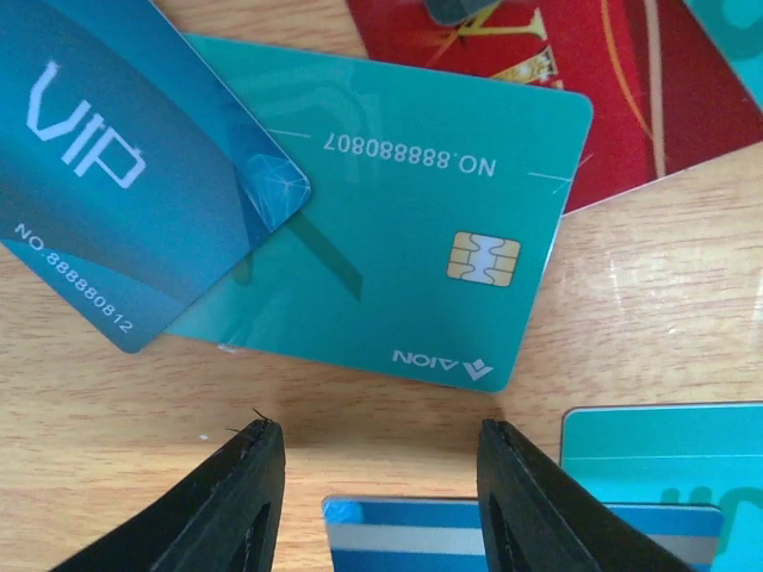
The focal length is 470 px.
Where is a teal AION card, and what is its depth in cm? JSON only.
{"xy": [407, 273], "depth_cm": 8.2}
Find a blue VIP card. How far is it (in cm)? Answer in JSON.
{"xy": [144, 181], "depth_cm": 8.0}
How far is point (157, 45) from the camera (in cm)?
7.1
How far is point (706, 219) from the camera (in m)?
0.07
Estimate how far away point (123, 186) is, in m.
0.08
